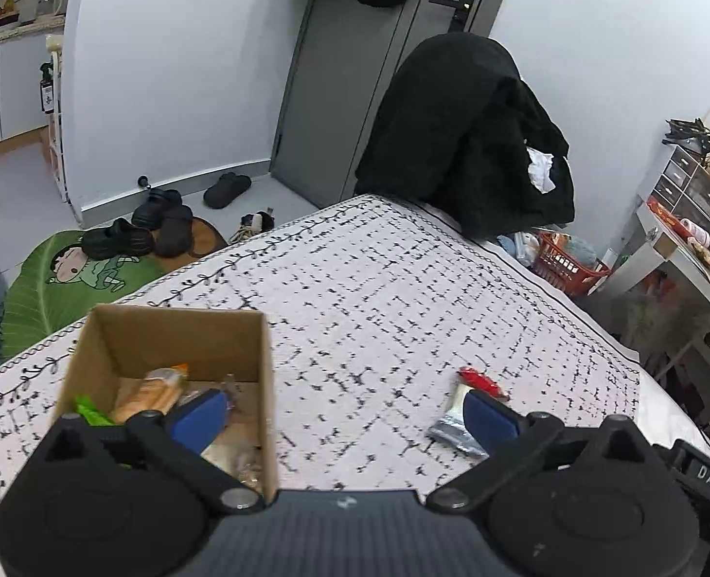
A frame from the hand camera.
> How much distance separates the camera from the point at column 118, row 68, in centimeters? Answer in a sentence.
That's 78.9 cm.
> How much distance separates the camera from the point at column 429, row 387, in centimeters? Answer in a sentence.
That's 37.2 cm.
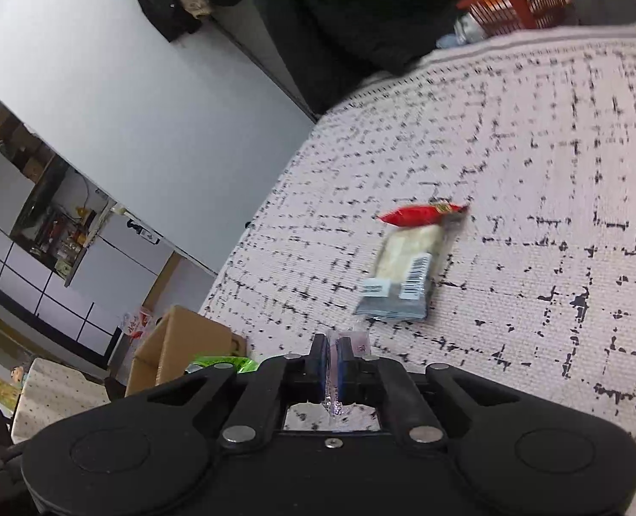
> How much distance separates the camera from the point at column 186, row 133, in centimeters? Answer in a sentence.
That's 123.3 cm.
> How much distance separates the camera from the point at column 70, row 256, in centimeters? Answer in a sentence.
That's 209.5 cm.
